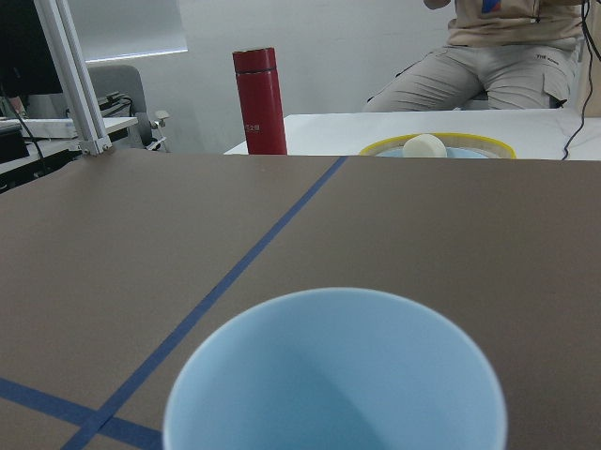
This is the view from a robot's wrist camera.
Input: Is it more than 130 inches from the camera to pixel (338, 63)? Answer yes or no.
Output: No.
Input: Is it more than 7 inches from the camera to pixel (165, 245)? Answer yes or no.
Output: Yes.
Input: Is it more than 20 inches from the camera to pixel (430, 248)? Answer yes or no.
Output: No.
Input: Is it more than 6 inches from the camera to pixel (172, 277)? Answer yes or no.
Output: Yes.
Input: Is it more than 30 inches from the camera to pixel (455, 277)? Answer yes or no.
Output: No.
